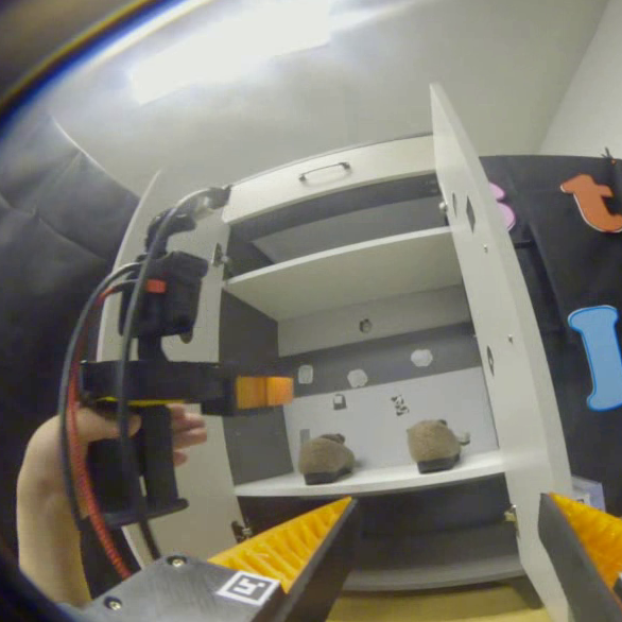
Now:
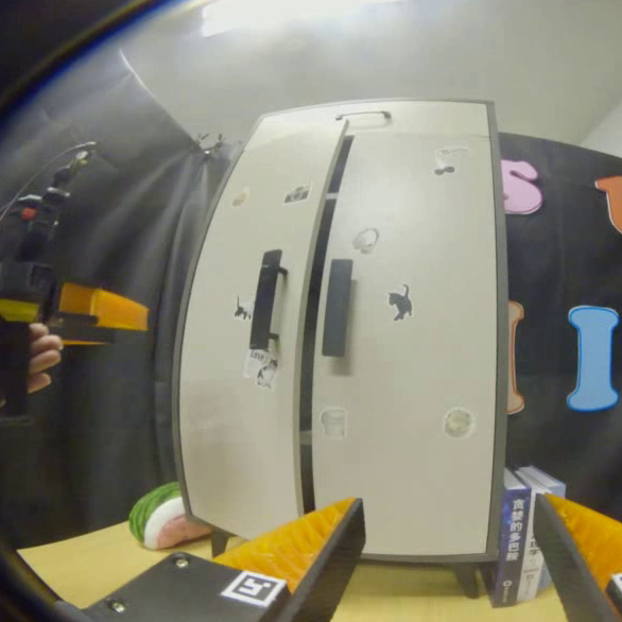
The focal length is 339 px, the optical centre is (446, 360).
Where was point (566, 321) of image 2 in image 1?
[568, 327]
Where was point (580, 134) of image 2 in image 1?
[534, 142]
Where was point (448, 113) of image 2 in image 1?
[402, 151]
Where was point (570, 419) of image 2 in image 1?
[596, 420]
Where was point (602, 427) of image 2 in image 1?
out of view
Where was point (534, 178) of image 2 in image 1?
[502, 197]
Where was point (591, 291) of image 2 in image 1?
[584, 293]
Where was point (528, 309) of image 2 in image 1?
hidden
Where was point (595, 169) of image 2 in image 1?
[557, 173]
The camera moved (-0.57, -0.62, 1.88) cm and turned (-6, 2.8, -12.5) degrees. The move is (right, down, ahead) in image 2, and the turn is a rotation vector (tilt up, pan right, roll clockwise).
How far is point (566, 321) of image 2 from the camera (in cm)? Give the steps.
Same point in image 1: (568, 327)
Lens distortion: too large to triangulate
Depth ~ 84.5 cm
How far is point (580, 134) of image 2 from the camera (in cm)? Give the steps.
Same point in image 1: (534, 142)
Lens distortion: too large to triangulate
Depth ~ 160.9 cm
